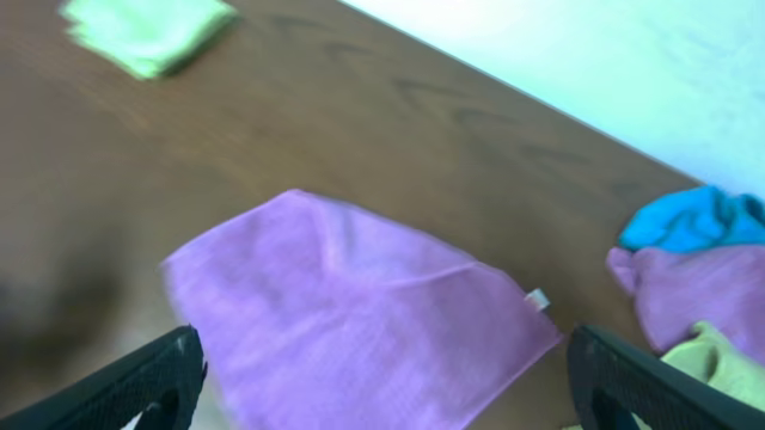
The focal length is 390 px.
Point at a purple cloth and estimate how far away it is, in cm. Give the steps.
Location: (371, 332)
Endpoints: (177, 310), (534, 310)
Span in pixels = 534 − 177 = 357 px
True span ≈ 36.9 cm
Depth = focal length × true span ÷ span in pixels = 390 × 36.9 ÷ 357 = 40.3 cm
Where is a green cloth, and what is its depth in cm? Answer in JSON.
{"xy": [705, 357], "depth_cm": 39.9}
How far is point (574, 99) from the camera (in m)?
0.571
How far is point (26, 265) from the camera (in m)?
0.357
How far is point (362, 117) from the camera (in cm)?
50.4
